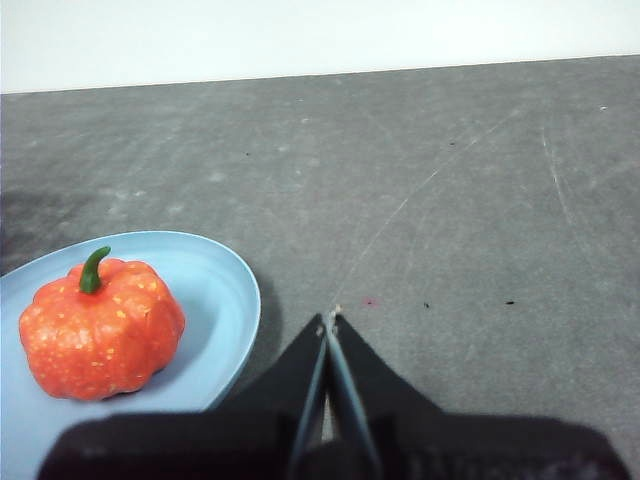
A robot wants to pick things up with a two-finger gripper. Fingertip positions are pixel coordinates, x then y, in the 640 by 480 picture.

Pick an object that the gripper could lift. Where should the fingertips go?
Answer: [[10, 364], [179, 282]]

